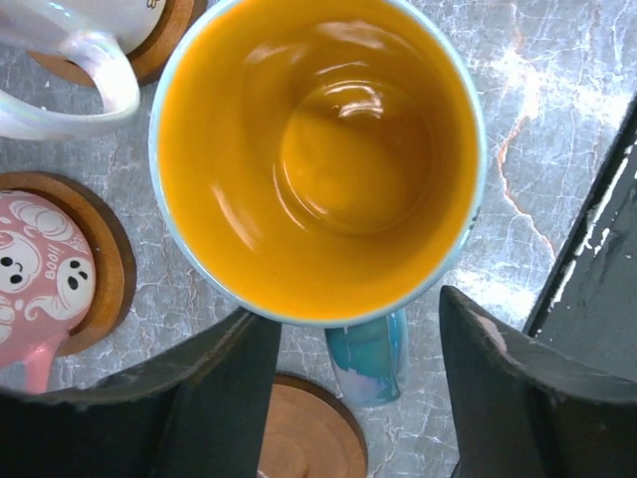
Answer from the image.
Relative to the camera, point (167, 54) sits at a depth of 223 millimetres.
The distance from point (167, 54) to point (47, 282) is 125 millimetres.
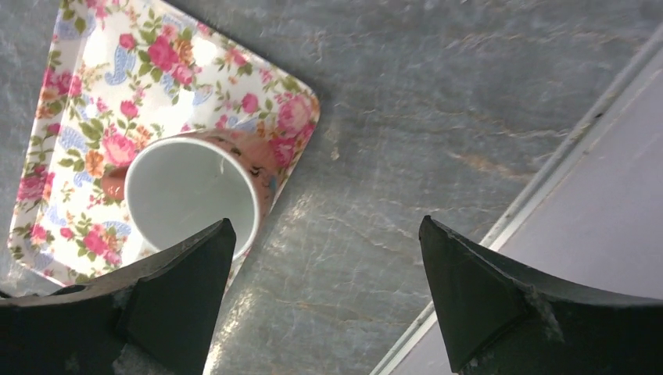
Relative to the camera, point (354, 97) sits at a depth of 268 millimetres.
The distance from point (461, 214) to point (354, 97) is 135 millimetres.
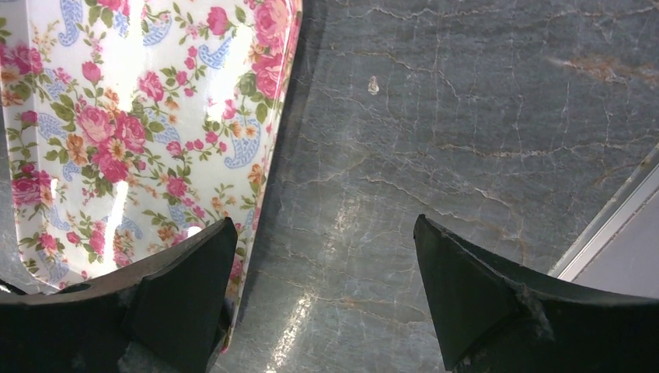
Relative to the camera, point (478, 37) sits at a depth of 178 millimetres.
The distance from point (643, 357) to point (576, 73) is 175 millimetres.
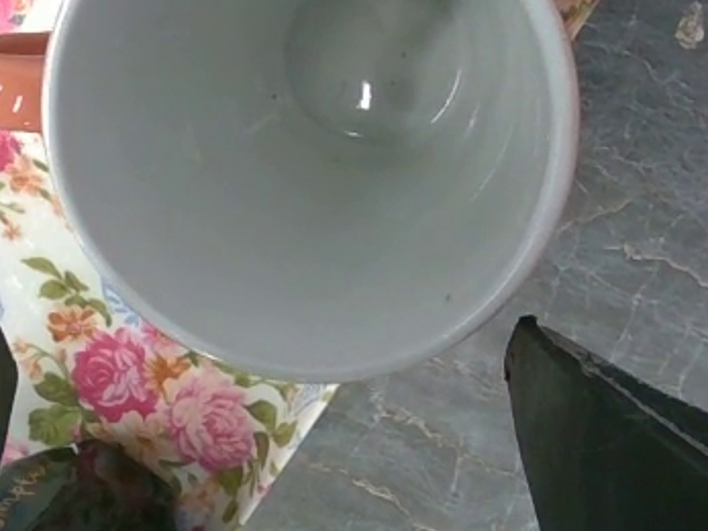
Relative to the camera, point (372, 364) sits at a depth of 151 millimetres.
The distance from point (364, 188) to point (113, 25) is 96 millimetres.
